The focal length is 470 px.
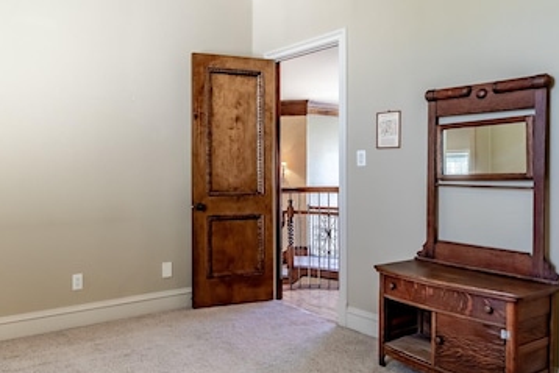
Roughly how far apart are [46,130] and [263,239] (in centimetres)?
210

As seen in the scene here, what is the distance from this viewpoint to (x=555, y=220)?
277 centimetres

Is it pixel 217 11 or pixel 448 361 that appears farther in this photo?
pixel 217 11

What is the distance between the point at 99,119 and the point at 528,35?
9.27 feet

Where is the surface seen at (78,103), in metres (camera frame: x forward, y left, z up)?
(3.42, 1.54, 0.64)

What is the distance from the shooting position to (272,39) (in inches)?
173

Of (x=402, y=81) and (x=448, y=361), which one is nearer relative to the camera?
(x=448, y=361)

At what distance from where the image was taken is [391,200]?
11.5 ft

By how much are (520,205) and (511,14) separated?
1070 millimetres

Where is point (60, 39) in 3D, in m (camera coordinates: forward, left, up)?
(3.33, 1.64, 1.10)

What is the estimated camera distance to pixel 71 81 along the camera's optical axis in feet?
11.1

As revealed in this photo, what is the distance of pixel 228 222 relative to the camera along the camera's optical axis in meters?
4.17

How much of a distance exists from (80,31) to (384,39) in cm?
224

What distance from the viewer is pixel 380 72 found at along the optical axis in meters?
3.59

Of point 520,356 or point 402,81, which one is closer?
point 520,356

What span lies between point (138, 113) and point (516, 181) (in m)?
2.67

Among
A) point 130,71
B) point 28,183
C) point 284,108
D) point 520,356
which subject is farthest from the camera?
point 284,108

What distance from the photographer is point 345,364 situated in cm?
298

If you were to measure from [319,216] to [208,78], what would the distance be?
2655mm

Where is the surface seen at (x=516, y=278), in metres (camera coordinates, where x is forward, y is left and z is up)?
(2.79, -1.24, -0.50)

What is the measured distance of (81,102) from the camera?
344 centimetres

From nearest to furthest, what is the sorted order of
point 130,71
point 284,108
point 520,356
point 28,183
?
point 520,356 < point 28,183 < point 130,71 < point 284,108

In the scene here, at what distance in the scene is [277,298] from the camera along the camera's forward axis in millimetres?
4486
